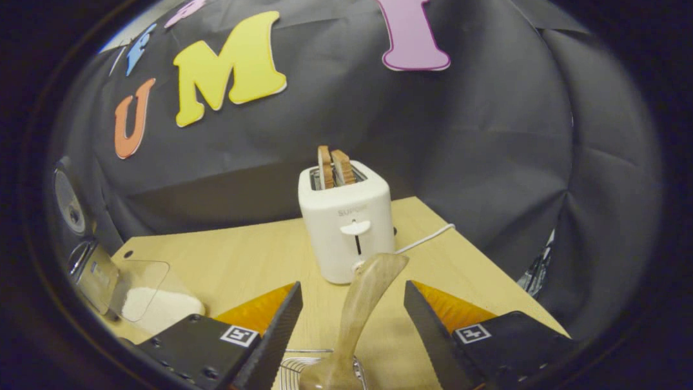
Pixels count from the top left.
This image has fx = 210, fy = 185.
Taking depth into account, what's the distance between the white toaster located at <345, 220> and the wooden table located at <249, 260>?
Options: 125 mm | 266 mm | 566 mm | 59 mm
266 mm
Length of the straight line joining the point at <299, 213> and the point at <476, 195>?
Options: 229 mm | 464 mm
464 mm
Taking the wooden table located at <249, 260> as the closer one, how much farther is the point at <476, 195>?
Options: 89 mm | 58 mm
89 mm
